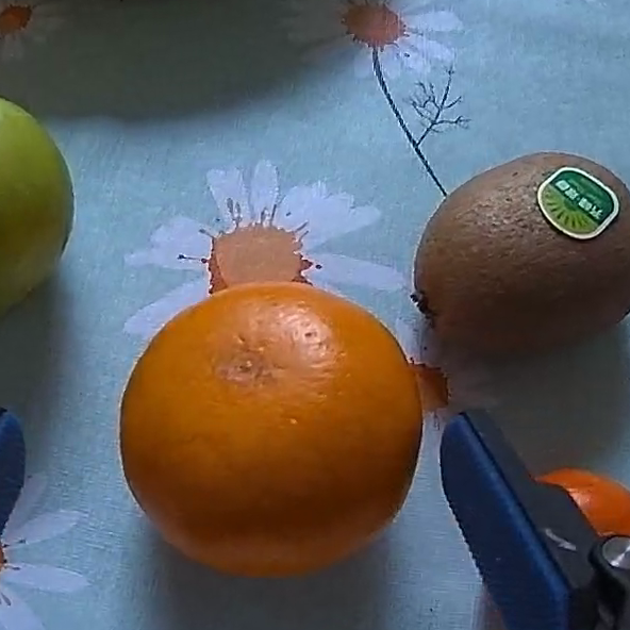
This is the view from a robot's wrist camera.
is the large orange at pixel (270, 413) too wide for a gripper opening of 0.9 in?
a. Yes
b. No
a.
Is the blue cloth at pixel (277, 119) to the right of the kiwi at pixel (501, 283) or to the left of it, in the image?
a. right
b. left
b.
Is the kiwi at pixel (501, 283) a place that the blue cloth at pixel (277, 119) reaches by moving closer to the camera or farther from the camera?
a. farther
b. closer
b.
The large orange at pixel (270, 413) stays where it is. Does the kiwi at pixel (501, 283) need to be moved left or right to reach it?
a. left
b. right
a.
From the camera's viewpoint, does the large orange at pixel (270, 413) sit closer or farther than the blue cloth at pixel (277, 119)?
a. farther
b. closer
b.
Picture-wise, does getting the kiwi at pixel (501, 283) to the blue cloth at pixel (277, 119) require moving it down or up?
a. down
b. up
b.
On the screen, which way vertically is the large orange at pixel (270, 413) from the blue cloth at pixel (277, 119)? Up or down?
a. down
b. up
a.
